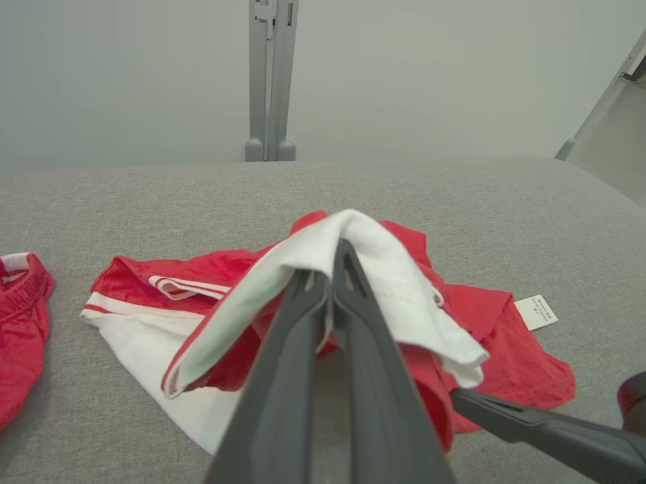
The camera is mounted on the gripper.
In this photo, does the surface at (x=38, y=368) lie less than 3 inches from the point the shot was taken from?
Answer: no
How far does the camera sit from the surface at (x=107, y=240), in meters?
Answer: The depth is 0.277 meters.
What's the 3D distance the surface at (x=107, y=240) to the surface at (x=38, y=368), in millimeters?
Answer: I get 119 millimeters.
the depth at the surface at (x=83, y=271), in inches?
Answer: About 9.9 inches from the camera.
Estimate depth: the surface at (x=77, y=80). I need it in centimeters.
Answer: That's 51.7 centimeters.
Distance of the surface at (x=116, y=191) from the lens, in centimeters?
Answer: 33.1 centimeters, roughly.
